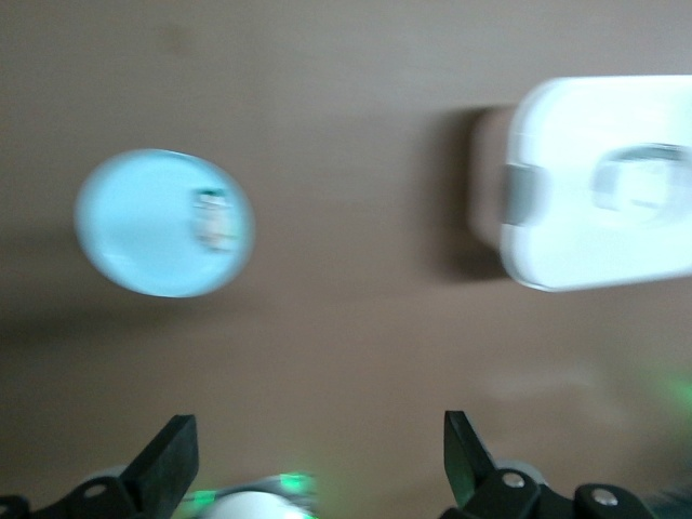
I want to know how far the spot at column 125, row 171 is from the camera.
[A] 99 cm [B] 25 cm [C] 50 cm
-> C
How far away does the spot at column 335, row 20 sit from the point where this was shot?
[A] 31 cm [B] 12 cm [C] 19 cm [D] 50 cm
-> D
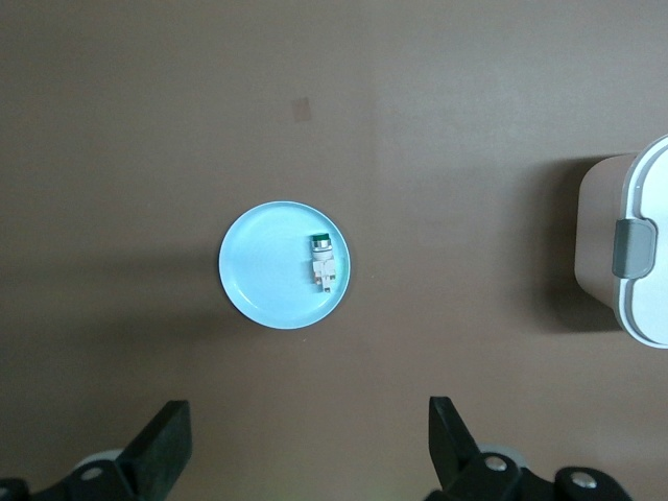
I want to know how far the spot at column 622, row 151 is from the camera.
[A] 26 cm [B] 55 cm
-> B
How far away does the spot at column 148, row 403 sit from the point where this was shot?
[A] 62 cm [B] 33 cm
-> A
